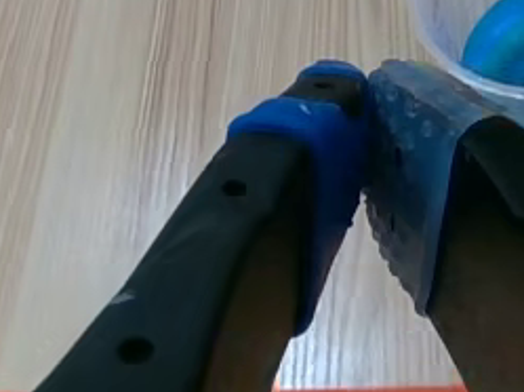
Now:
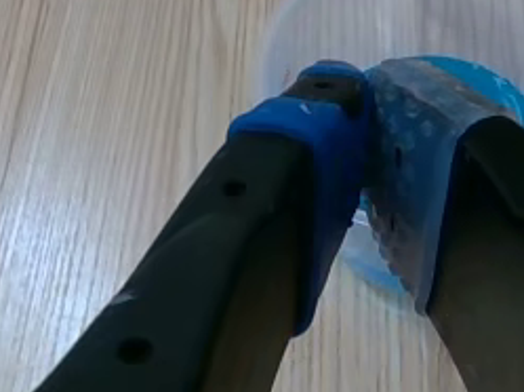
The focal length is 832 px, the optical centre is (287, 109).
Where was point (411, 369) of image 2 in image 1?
out of view
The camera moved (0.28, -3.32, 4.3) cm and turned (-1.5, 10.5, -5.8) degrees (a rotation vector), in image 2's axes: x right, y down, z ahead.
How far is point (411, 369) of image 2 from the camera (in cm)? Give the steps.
In image 1: out of view, so can't triangulate
Depth by eye ~ 26.3 cm
